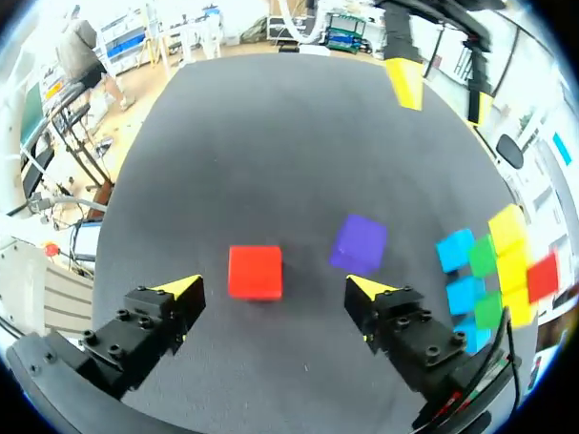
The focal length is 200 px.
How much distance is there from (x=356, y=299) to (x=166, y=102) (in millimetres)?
351

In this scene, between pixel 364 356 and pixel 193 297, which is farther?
pixel 364 356

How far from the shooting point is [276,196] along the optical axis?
17.0 cm

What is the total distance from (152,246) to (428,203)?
27.3cm

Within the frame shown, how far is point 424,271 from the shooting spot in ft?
0.480

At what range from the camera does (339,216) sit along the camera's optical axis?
16.6cm

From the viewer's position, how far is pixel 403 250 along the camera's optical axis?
0.508 feet

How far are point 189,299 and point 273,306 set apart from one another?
63 millimetres

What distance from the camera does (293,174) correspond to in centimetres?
18.3

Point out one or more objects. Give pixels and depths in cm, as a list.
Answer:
- table (275, 130): 21.1 cm

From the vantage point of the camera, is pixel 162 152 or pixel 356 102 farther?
pixel 356 102

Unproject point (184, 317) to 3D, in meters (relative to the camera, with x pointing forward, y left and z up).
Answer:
(0.075, 0.047, -0.047)

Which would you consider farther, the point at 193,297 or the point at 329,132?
the point at 329,132

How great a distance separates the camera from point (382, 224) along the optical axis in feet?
0.543

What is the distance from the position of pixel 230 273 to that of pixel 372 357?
0.119m

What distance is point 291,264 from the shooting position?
0.144 m

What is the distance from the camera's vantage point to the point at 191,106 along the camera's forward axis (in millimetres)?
231

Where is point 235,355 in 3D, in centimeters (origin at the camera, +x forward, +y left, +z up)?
(11.0, 3.6, -9.5)
